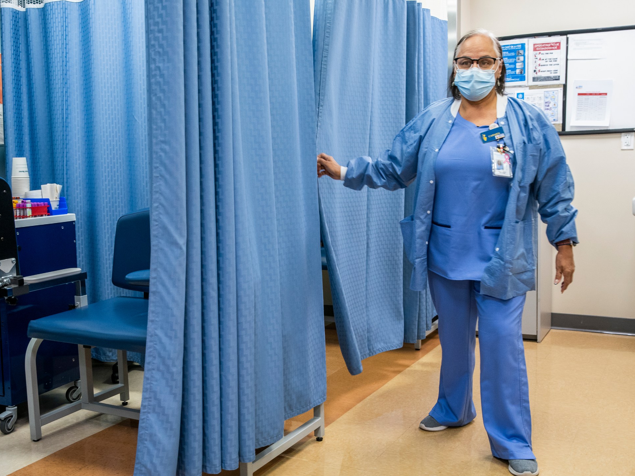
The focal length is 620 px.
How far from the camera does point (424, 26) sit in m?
3.20

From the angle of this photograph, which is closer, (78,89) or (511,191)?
(511,191)

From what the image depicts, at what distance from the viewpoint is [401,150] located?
2.44m

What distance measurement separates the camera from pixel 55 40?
117 inches

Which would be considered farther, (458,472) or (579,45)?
(579,45)

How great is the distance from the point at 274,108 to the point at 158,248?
66 cm

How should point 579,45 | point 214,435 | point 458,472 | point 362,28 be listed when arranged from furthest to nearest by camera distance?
point 579,45
point 362,28
point 458,472
point 214,435

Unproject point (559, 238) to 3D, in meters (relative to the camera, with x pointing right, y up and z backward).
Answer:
(0.83, 0.00, -2.20)

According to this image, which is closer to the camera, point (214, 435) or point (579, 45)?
point (214, 435)

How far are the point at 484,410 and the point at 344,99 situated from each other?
134 cm

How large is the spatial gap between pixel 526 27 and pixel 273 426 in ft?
10.5

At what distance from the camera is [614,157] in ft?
12.8

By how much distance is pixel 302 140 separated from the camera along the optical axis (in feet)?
7.19

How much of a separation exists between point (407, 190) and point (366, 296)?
687 mm

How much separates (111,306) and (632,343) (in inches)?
119

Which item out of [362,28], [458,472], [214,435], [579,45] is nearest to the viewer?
[214,435]

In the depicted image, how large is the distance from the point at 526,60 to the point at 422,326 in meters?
1.90

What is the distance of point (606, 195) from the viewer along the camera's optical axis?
393 cm

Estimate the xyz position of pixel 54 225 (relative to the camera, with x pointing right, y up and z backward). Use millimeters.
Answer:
(-1176, 55, -2709)

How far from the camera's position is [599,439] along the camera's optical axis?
2.43m

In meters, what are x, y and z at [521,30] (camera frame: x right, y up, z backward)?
(1.30, 1.33, -4.08)

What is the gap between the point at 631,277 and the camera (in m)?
3.94

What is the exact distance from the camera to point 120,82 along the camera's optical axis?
2933 mm
